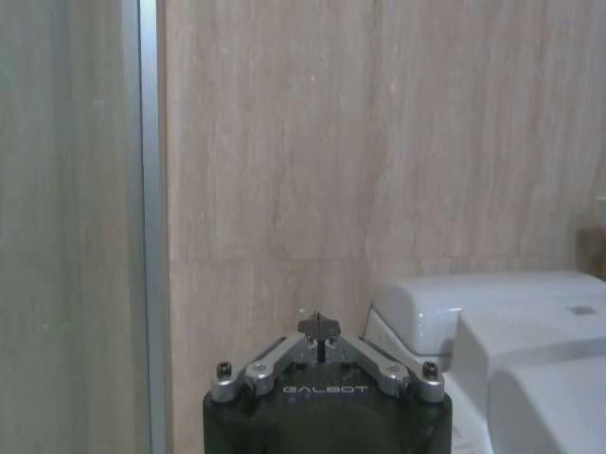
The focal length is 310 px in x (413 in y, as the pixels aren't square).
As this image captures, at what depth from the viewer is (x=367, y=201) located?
601 mm

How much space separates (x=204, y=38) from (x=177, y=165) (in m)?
0.160

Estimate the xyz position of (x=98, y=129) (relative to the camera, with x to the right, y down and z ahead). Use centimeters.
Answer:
(-30.2, -11.0, 44.0)

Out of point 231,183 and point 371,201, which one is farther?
point 371,201

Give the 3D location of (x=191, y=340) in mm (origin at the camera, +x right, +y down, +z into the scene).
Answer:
(-205, 147, 544)

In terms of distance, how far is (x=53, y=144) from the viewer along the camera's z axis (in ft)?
1.414

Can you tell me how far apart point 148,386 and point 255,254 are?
0.235 metres

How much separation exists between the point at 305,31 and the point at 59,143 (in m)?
0.399

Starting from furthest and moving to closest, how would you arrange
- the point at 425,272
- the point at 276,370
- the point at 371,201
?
the point at 425,272 > the point at 371,201 > the point at 276,370

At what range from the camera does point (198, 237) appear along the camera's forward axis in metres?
0.529

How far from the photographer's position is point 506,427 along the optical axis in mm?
332

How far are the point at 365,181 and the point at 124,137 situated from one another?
0.410 m

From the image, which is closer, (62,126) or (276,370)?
(276,370)

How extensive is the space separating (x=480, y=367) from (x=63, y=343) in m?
0.579

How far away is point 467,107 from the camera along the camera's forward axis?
631 mm

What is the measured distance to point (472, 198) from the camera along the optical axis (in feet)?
2.181

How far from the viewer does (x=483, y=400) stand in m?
0.361

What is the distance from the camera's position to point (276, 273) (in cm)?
57.0

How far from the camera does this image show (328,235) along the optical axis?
1.927 feet

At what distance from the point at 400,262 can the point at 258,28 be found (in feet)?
1.401

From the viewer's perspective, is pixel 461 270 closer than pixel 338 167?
No

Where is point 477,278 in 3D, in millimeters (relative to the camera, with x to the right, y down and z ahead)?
(319, 67, 573)

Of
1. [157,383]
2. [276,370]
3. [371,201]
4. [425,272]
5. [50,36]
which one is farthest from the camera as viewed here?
[425,272]
